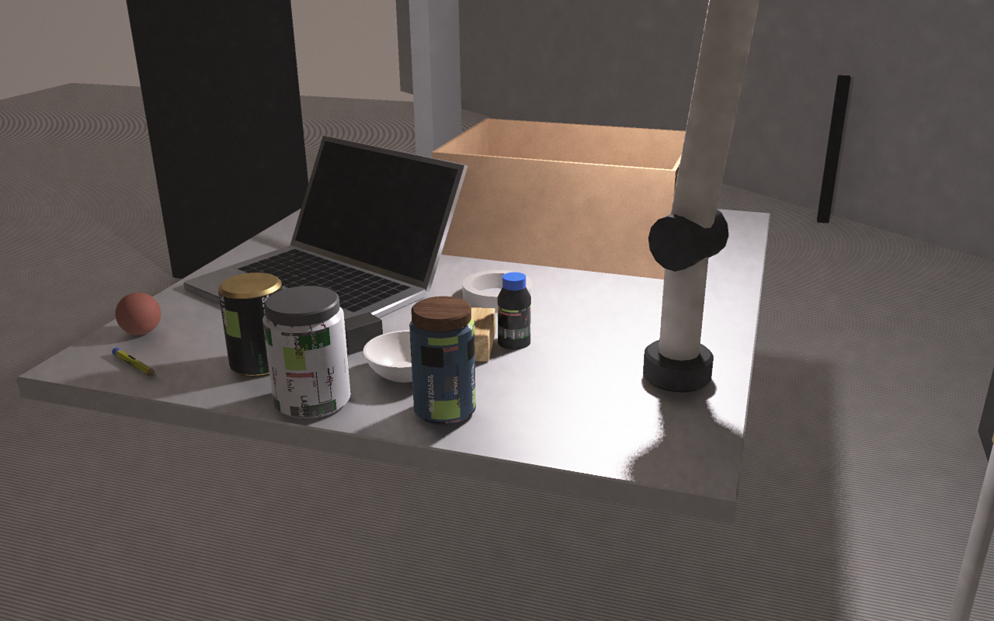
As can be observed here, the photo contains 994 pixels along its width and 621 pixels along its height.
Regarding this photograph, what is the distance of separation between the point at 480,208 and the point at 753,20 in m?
0.615

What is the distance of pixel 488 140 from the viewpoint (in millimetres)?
1631

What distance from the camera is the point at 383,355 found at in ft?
3.612

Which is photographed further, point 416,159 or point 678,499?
point 416,159

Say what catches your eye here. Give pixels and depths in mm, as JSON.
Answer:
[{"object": "laptop", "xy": [362, 229], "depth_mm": 1389}]

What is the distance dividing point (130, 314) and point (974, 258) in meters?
2.949

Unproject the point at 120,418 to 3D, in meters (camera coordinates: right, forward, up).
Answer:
(-0.928, 2.199, -0.265)

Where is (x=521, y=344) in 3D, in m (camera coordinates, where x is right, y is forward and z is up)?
(0.031, 1.144, -0.043)

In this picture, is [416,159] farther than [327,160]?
No

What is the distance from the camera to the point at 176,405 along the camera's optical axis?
3.362 feet

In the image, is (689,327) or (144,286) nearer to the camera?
(689,327)

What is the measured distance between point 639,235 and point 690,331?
346 millimetres

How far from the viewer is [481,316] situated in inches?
45.22

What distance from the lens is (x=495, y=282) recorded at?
4.358 feet

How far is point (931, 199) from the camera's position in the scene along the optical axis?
3251 millimetres

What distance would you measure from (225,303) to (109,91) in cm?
590.7

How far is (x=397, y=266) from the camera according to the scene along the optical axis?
1335 millimetres

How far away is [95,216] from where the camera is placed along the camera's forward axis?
366.1cm
